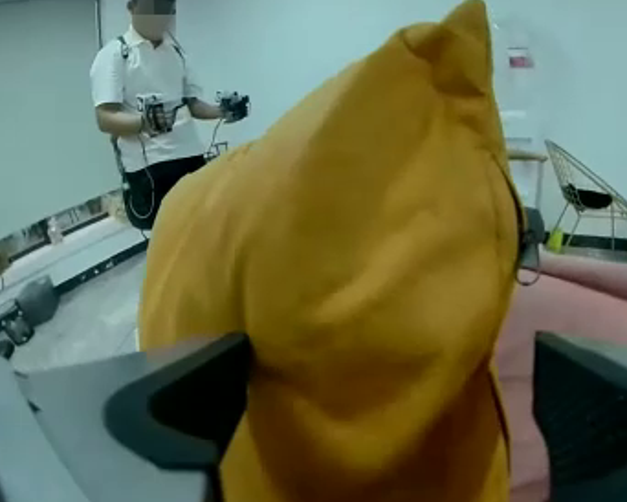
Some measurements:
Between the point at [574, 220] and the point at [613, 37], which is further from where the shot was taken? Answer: the point at [574, 220]
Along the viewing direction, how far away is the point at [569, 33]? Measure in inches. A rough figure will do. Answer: about 27 inches
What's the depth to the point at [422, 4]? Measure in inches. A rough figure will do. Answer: about 42 inches
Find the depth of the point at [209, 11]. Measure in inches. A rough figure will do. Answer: about 83 inches
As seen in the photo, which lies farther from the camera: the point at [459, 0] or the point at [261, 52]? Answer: the point at [261, 52]
